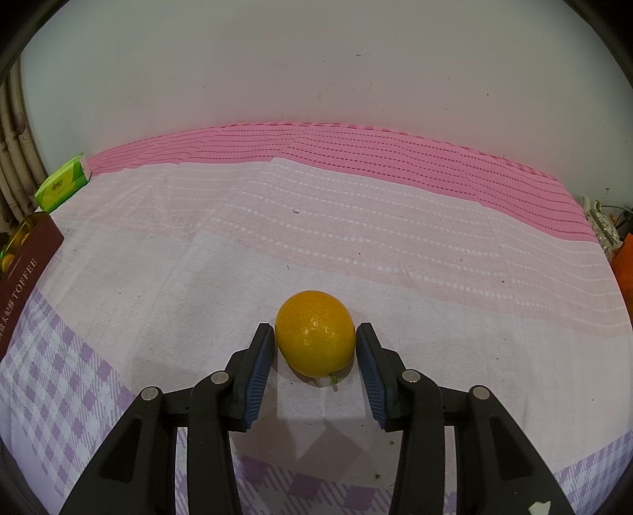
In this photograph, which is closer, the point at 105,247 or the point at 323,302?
the point at 323,302

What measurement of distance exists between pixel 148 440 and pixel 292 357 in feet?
0.22

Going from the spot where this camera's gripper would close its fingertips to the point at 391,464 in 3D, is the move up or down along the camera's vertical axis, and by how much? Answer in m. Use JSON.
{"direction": "down", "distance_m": 0.053}

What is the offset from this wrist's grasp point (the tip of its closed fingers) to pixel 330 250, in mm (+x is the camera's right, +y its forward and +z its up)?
(10, 35, 49)

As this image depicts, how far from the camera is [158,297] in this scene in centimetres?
13.9

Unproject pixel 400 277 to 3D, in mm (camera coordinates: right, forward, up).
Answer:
(55, 150, -6)

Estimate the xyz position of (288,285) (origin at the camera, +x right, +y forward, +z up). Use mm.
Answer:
(-16, 146, -10)

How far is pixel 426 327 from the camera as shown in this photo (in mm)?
127

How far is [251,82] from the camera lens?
0.30m

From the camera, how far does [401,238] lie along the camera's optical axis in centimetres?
17.3

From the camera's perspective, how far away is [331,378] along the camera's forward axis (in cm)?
10.9

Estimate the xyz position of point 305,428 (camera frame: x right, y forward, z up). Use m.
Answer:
(-0.004, 0.095, -0.073)

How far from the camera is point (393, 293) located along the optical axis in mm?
143

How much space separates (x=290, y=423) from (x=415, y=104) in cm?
39.2

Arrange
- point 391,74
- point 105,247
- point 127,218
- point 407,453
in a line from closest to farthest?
point 407,453
point 105,247
point 127,218
point 391,74

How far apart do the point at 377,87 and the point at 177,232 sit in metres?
0.32

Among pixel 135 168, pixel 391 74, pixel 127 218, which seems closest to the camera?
pixel 127 218

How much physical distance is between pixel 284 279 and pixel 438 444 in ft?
0.40

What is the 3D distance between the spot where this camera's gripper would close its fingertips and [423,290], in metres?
0.07

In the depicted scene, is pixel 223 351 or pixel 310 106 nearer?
pixel 223 351

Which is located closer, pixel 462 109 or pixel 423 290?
pixel 423 290

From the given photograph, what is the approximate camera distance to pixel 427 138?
0.31 metres

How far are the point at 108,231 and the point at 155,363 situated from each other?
7.06 inches

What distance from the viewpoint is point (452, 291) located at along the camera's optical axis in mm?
142

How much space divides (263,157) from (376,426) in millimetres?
276

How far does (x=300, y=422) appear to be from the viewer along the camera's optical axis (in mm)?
97

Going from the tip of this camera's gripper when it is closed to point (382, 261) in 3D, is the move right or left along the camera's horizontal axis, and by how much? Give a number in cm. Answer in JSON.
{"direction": "right", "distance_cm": 4.4}
